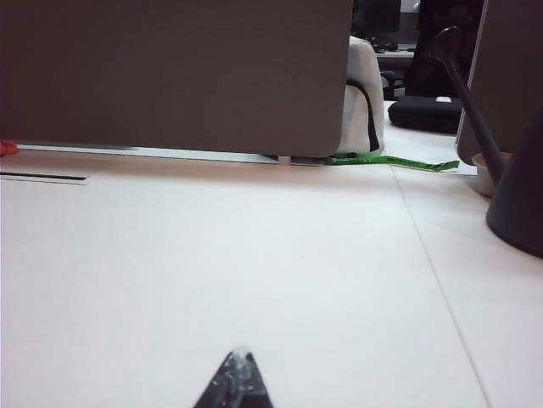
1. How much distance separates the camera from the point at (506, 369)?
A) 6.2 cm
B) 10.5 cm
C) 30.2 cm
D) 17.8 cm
C
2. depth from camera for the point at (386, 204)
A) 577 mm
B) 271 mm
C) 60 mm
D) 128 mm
A
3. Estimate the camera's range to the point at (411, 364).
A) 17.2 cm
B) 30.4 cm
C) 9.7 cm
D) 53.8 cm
B
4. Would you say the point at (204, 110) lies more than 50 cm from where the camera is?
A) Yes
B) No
A
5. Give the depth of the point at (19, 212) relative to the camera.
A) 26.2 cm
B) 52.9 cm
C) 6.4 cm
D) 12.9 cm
B
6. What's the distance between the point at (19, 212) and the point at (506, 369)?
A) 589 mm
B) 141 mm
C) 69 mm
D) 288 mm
A
